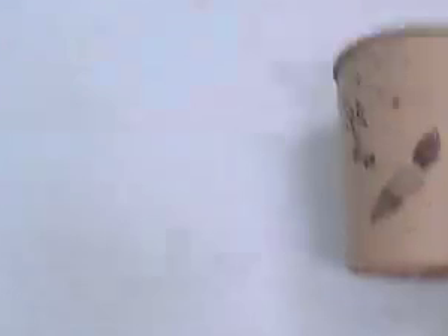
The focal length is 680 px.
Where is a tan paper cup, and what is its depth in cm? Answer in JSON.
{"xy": [423, 90], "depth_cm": 22.6}
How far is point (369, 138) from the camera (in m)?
0.233
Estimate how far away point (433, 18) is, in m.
0.307
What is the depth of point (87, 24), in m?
0.343
